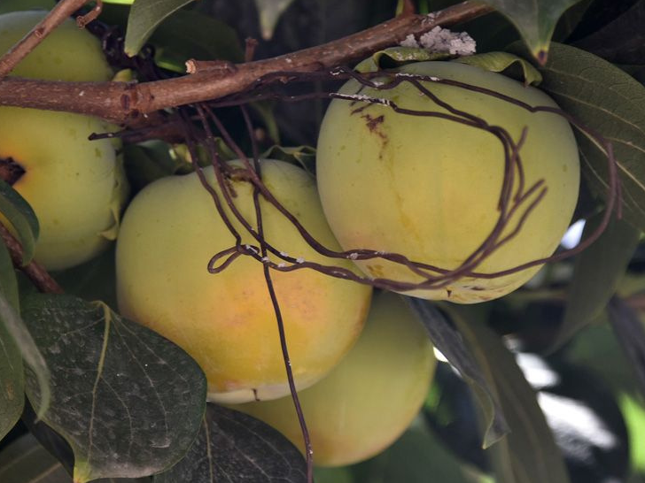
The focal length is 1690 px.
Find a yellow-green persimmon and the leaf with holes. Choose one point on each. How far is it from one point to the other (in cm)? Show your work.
Yellow-green persimmon: at (445, 178), depth ≈ 43.5 cm
Leaf with holes: at (636, 150), depth ≈ 46.9 cm
Offset in the image plane ≈ 5.5 cm
Depth offset = 46.9 − 43.5 = 3.4 cm
Straight-line distance = √(offset in the image plane² + depth offset²) = √(5.5² + 3.4²) = 6.5 cm
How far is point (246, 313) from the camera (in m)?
0.469
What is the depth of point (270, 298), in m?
0.467
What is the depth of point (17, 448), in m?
0.526
